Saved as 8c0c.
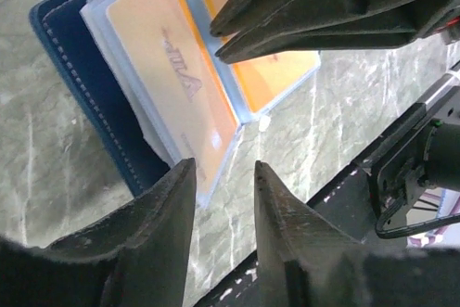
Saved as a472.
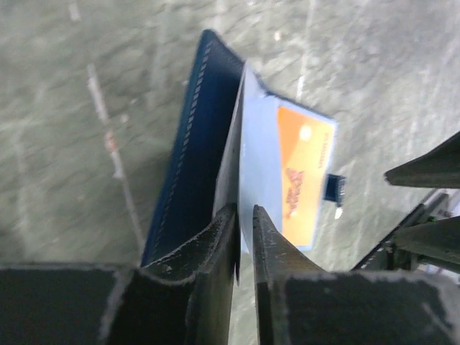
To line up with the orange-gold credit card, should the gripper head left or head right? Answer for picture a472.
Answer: right
